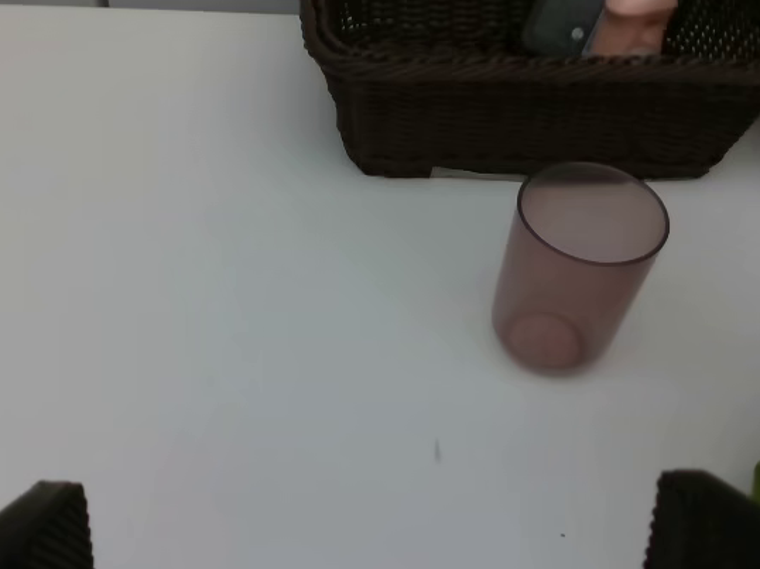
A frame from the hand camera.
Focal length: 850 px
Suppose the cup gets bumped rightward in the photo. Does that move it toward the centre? no
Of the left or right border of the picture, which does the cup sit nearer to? right
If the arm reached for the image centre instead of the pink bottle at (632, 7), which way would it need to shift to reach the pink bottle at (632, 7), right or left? right
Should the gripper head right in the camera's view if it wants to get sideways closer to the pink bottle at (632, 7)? yes
